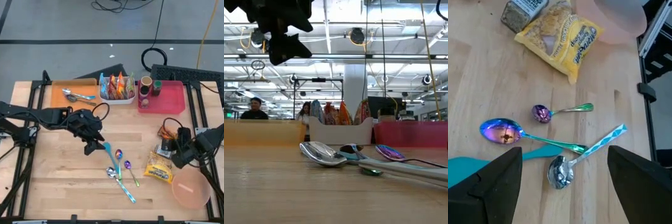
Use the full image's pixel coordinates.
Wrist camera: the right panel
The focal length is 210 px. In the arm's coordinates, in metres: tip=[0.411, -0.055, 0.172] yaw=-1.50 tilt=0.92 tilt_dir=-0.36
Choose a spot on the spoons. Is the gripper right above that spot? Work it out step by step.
Spoons: pixel (503, 131)
Spot straight below the gripper: (484, 189)
Gap right in the picture ~ 0.011 m
Gap up in the picture ~ 0.070 m
Picture right, in the arm's axes = (cos(yaw), sin(yaw)) = (cos(-1.50), sin(-1.50)) = (0.071, -0.997)
Picture up, in the arm's axes = (-sin(yaw), cos(yaw)) = (0.997, 0.071)
Move = gap right * picture right + gap up * picture up = 0.011 * (0.071, -0.997) + 0.070 * (0.997, 0.071) = (0.071, -0.006) m
New position = tip + move = (0.411, -0.055) + (0.071, -0.006) = (0.482, -0.061) m
Length of the move = sqrt(0.071**2 + (-0.006)**2) = 0.071 m
Lined up (within 0.02 m)? 0.071 >= 0.02, so no
